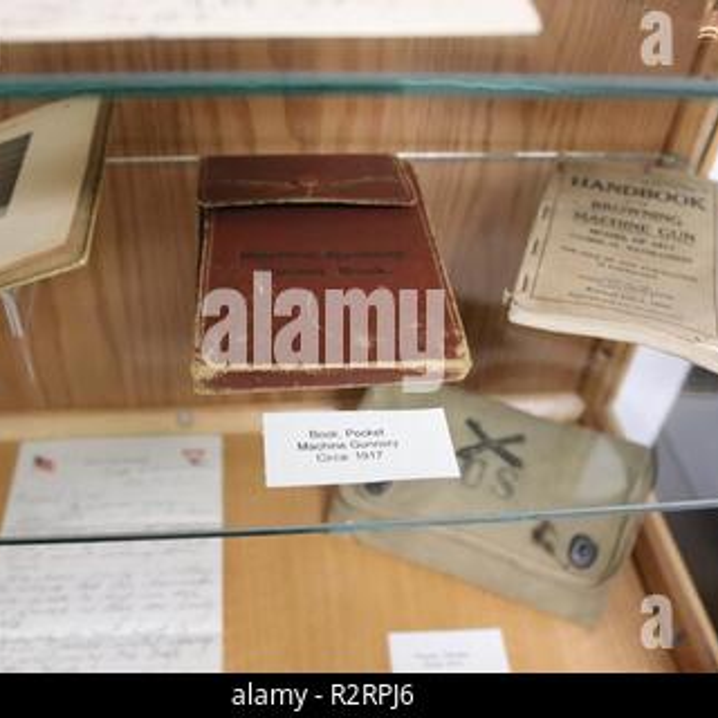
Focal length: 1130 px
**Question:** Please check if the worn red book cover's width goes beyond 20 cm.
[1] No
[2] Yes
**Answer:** 1

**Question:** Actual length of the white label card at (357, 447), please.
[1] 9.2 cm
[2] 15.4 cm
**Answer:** 1

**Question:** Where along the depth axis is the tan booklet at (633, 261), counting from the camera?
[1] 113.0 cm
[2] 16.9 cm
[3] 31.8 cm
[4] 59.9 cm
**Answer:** 4

